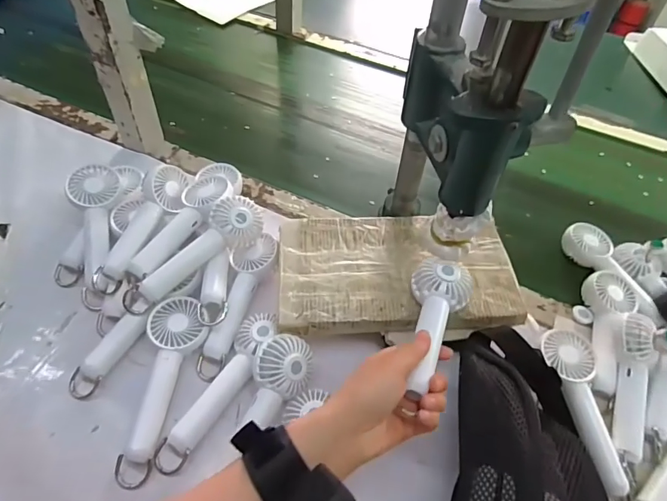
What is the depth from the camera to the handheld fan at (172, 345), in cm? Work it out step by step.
Opposite edges: (195, 298), (117, 483)
Physical span across the view ≈ 18.6 cm
Span in pixels = √((195 - 117)² + (483 - 298)²) = 201 px
Focal length ≈ 440 px
Distance from the camera = focal length × physical span / span in pixels = 440 × 18.6 / 201 = 40.7 cm
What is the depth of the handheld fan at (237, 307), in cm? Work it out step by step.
Opposite edges: (267, 233), (197, 375)
Physical span across the view ≈ 16.6 cm
Span in pixels = √((267 - 197)² + (375 - 233)²) = 158 px
Distance from the camera = focal length × physical span / span in pixels = 440 × 16.6 / 158 = 46.2 cm
